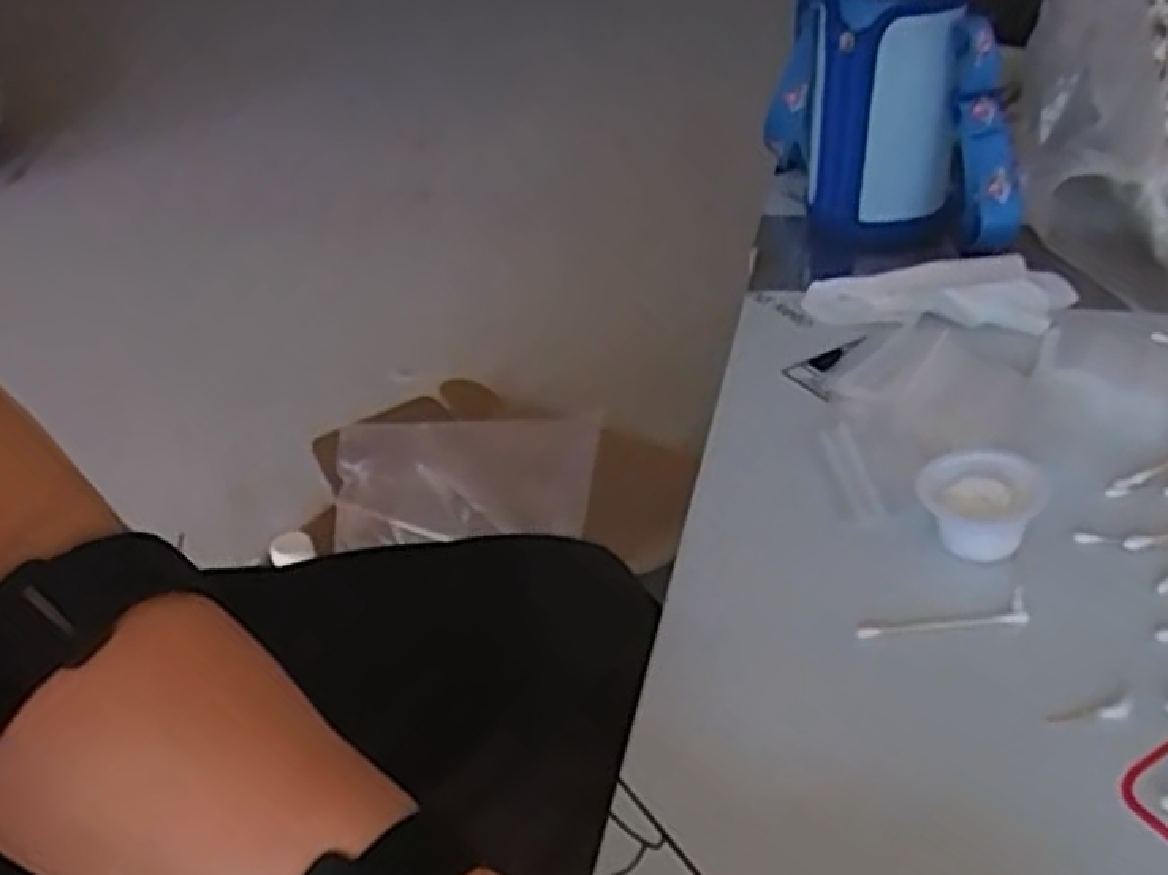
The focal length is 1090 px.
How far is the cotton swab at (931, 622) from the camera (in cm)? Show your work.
Edges: (857, 639), (1023, 607)
Physical span ≈ 6.9 cm
Span in the image = √((1023 − 857)² + (639 − 607)²) = 169 px
Depth = focal length × physical span / span in the image = 1090 × 6.9 / 169 = 44.5 cm
